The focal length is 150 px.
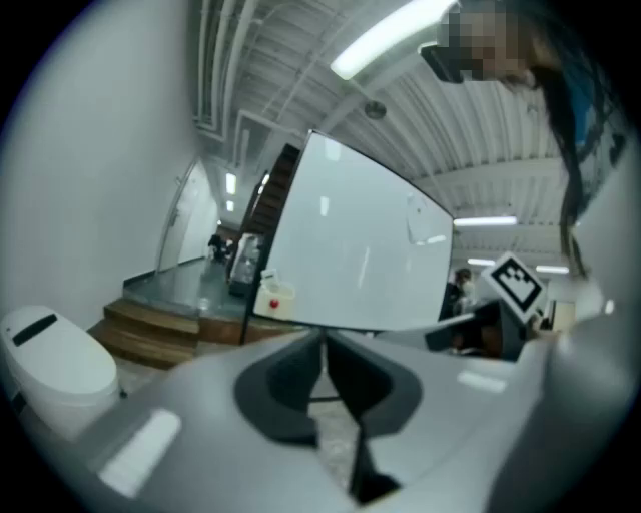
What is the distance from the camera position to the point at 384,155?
2.047 meters

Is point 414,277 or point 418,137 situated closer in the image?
point 414,277

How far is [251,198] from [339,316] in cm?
362.2

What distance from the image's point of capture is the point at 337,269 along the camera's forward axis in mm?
674

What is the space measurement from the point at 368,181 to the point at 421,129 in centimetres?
160.3

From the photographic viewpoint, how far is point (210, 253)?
17.141 feet

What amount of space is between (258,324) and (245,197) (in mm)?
3951

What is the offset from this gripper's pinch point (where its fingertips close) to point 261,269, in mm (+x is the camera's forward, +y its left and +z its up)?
(461, 246, -3)

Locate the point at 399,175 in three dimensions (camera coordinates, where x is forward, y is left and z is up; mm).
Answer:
(815, -475, 490)

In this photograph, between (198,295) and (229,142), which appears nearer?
(198,295)

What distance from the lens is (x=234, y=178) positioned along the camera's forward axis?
10.357ft

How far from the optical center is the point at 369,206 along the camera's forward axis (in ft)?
2.418

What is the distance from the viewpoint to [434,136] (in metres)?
1.344

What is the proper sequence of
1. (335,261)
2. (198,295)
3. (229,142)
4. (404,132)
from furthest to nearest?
(229,142) > (198,295) > (404,132) > (335,261)

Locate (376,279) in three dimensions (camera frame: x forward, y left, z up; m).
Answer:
(0.737, -0.272, -0.123)

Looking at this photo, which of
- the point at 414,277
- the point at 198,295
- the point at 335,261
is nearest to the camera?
the point at 335,261

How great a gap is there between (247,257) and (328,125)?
7.982 ft

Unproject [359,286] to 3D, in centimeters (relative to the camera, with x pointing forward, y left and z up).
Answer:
(70.6, -17.6, -15.0)

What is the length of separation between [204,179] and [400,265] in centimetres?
419.6

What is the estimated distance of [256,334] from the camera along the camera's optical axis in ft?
5.217

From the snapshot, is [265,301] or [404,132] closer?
[265,301]

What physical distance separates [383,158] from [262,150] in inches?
79.93

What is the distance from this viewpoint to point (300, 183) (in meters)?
0.635

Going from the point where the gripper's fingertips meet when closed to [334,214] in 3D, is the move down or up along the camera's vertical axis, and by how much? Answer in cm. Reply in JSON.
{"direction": "up", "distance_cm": 23.6}

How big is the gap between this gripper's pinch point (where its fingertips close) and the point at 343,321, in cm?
63.3

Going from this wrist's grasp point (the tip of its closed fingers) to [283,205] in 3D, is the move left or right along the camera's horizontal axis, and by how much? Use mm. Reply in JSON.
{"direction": "left", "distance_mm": 170}

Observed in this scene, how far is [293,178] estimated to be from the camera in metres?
0.630
